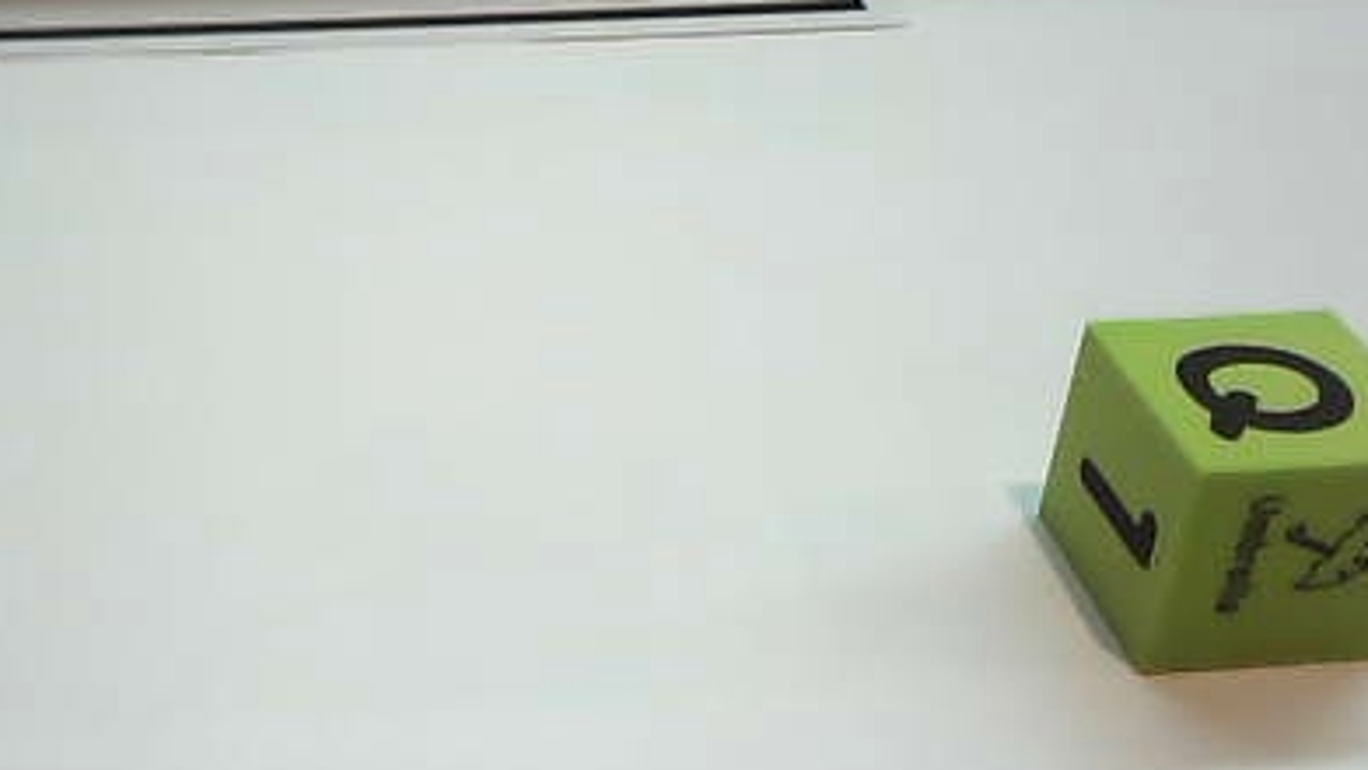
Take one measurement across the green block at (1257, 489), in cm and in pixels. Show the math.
Actual size ≈ 7.0 cm
Edge pixels: (1248, 315), (1267, 664)
Size in the image = √((1267 - 1248)² + (664 - 315)²) = 350 px
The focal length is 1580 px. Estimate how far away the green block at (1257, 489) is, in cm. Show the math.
Distance from the camera = focal length · actual size / size in the image = 1580 · 7.0 / 350 = 31.6 cm
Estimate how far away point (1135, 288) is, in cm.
43.9
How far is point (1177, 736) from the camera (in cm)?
30.0
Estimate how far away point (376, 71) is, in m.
0.572
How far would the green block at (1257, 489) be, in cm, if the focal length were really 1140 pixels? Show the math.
Distance from the camera = focal length · actual size / size in the image = 1140 · 7.0 / 350 = 22.8 cm
